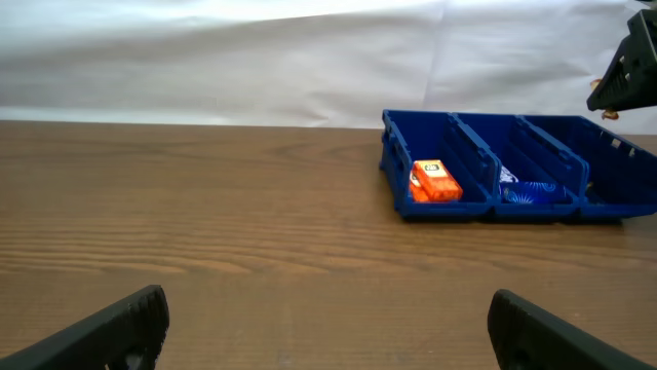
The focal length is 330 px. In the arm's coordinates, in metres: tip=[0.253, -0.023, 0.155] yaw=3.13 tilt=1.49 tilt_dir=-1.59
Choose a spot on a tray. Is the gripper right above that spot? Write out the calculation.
Tray: at (482, 210)
Spot straight below the gripper: below the image
Offset right in the image ≈ 0.172 m
Offset up in the image ≈ 0.248 m
Image right, in the arm's axes = (cos(yaw), sin(yaw)) = (cos(3.13), sin(3.13)) = (-1.000, 0.012)
Image up, in the arm's axes = (-sin(yaw), cos(yaw)) = (-0.012, -1.000)
Move = offset right · image right + offset up · image up = 0.172 · (-1.000, 0.012) + 0.248 · (-0.012, -1.000) = (-0.175, -0.246) m
Goal = tip + move = (0.253, -0.023) + (-0.175, -0.246) = (0.078, -0.269) m
Length of the move = √((-0.175)² + (-0.246)²) = 0.302 m
Lined up (within 0.02 m)? 0.302 ≥ 0.02, so no
